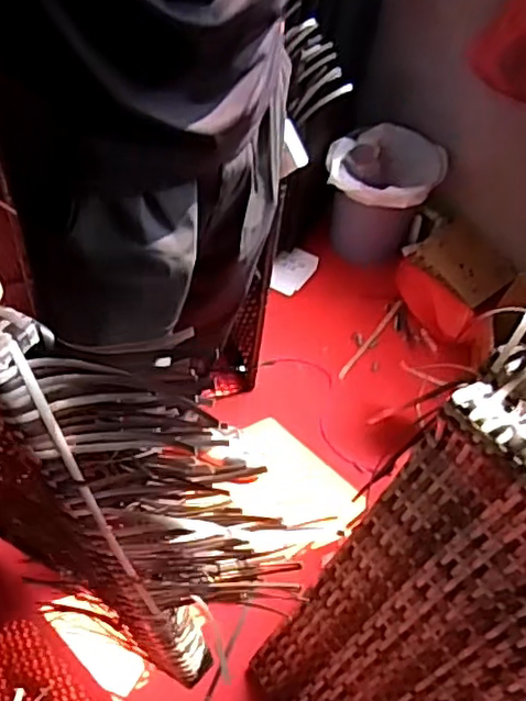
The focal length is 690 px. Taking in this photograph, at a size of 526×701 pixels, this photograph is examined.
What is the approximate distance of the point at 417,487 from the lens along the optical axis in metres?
0.865

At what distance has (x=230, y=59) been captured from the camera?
2.226 feet

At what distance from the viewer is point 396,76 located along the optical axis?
180.1 centimetres

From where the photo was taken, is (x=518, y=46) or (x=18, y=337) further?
(x=518, y=46)

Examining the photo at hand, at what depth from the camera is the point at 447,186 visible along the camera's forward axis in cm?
182.7

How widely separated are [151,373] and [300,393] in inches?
40.84

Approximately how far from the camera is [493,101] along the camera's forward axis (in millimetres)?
1622

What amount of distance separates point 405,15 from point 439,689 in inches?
56.21

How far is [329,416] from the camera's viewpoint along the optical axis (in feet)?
5.139

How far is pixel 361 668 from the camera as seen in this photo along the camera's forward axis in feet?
3.206

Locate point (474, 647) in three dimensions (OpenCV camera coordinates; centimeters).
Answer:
(26.2, 36.9, 83.3)

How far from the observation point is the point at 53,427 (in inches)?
23.18

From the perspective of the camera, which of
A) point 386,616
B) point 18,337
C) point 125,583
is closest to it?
point 18,337

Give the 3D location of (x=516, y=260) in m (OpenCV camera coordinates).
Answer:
(0.560, -0.179, 1.711)

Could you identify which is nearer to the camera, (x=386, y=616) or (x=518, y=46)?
(x=386, y=616)

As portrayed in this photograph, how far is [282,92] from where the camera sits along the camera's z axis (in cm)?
85.1

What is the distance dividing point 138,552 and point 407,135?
4.451 ft

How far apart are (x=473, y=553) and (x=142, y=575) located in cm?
39.3

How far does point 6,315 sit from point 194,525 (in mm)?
264

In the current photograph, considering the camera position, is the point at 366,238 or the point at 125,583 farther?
the point at 366,238

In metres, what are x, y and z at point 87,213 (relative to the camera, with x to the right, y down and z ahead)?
(-0.172, -0.126, 0.698)

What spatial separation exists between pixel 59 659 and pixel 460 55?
4.876ft

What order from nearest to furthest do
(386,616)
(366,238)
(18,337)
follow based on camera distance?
1. (18,337)
2. (386,616)
3. (366,238)
